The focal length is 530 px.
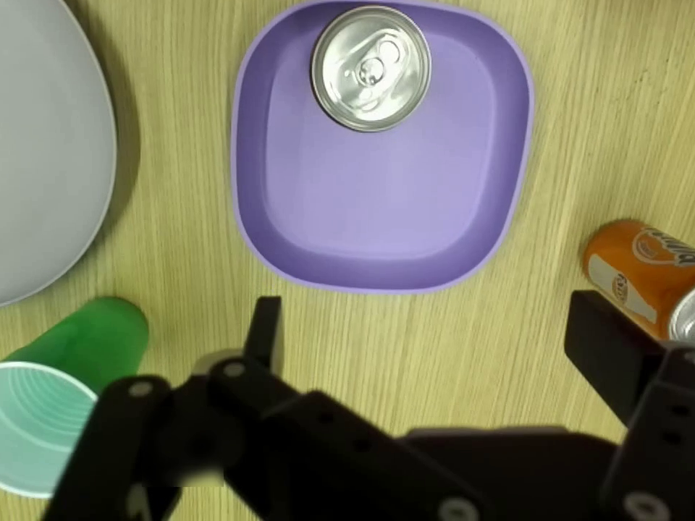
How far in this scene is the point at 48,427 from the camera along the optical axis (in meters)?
0.325

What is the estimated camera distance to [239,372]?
11.4 cm

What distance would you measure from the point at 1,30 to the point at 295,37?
0.184m

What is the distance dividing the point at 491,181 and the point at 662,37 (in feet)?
0.445

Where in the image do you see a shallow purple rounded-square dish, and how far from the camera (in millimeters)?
(379, 202), 371 millimeters

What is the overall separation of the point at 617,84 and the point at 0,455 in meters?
0.447

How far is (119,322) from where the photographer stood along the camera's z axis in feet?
1.218

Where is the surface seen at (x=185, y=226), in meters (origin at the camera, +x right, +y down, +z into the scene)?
(-0.115, -0.024, 0.373)

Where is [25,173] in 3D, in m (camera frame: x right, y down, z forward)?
(-0.218, -0.059, 0.351)

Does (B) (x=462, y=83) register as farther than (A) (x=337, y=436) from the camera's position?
Yes

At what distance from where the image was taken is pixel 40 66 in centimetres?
33.1

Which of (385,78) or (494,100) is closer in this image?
(385,78)

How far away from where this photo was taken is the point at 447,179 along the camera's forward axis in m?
0.367

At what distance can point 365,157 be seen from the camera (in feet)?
1.180

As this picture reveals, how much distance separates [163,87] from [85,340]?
0.562 ft

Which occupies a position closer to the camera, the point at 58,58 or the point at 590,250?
the point at 58,58

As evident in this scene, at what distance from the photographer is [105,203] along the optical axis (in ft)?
1.166

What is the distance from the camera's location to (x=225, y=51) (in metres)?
0.335
